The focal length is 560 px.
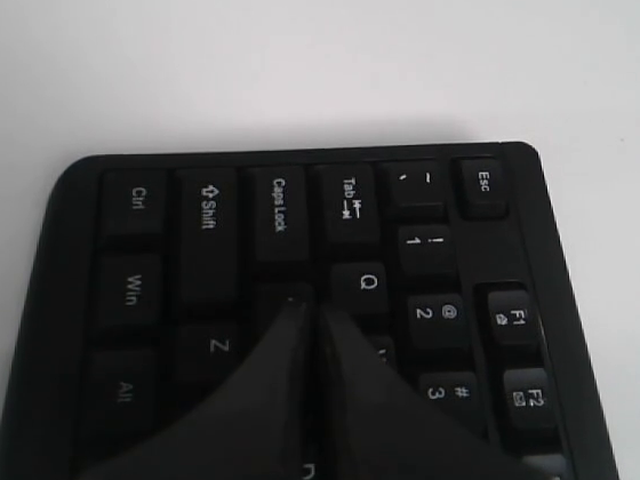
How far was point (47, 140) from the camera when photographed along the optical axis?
0.559ft

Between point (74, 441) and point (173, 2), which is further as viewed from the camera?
point (173, 2)

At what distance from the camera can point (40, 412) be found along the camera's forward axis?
0.132 meters

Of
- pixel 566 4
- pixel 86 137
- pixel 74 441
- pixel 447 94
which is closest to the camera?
pixel 74 441

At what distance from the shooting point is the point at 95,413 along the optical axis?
13.0 cm

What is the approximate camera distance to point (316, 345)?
0.342 feet

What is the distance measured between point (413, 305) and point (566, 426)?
45 millimetres

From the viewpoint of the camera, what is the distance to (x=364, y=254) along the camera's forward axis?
14.9cm

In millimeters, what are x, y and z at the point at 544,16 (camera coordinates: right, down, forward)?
(83, -83, 210)

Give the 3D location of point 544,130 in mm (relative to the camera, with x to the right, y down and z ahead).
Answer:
(76, -37, 192)

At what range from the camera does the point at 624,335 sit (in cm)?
17.0

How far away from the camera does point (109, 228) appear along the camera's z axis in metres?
0.146

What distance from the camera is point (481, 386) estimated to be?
0.139 meters

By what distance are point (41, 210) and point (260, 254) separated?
2.70 inches

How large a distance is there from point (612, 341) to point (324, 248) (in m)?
0.091

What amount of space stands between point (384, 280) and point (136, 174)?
0.073 metres

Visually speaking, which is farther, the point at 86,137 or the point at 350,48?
the point at 350,48

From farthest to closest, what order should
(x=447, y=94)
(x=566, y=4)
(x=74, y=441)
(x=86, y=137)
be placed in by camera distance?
(x=566, y=4) > (x=447, y=94) > (x=86, y=137) > (x=74, y=441)

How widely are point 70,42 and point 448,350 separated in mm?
153

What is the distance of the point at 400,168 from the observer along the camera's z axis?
0.515 ft

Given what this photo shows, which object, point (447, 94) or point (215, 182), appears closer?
point (215, 182)

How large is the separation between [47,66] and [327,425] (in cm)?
15.2

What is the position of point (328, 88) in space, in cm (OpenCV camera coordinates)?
(0.3, -5.1, 18.8)
